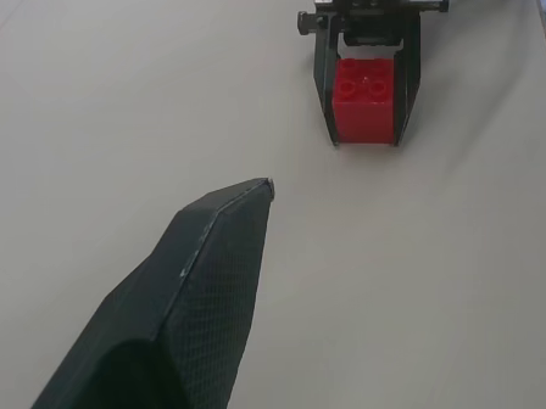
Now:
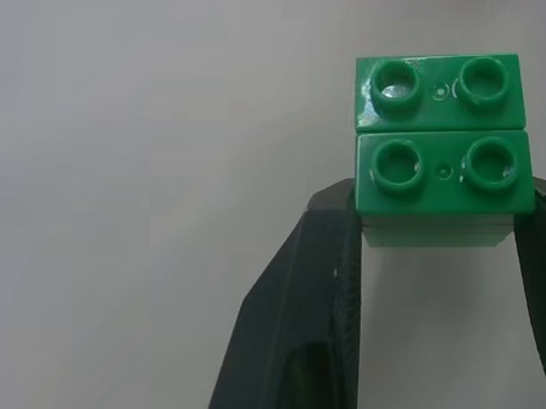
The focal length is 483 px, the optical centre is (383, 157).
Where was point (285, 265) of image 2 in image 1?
on the gripper
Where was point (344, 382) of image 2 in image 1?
on the gripper
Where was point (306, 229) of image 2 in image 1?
on the gripper
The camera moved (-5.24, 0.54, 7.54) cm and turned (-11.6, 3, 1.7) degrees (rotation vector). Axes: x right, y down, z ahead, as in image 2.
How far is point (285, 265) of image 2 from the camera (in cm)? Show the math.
Same point in image 1: it moves with the camera, so can't triangulate
Depth by eye ≈ 7.0 cm
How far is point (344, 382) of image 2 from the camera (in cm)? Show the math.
Same point in image 1: it moves with the camera, so can't triangulate
Depth by eye ≈ 6.4 cm
